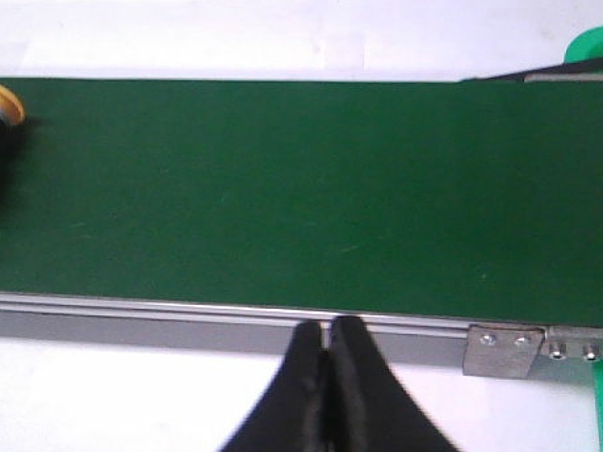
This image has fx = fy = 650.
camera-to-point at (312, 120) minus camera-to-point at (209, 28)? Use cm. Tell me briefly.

Just about -14.6 cm.

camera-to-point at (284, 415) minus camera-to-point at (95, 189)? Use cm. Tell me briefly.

Just about -28.8 cm.

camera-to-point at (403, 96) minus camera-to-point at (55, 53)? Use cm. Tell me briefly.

Just about -15.0 cm.

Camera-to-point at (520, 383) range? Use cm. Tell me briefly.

35.3 cm from the camera.

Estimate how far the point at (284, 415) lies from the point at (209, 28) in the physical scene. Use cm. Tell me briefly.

About 48.1 cm apart.

